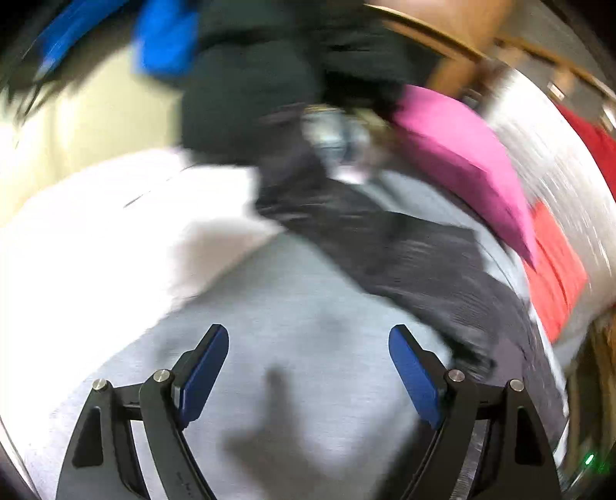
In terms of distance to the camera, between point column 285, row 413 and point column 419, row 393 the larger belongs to point column 285, row 413.
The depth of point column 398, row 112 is 27 cm.
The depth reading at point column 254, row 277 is 19 cm.
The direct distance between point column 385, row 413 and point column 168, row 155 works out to 33 cm.
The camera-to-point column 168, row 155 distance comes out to 21 cm.
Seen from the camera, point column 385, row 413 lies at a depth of 16 cm.
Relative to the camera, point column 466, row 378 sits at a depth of 7 cm.
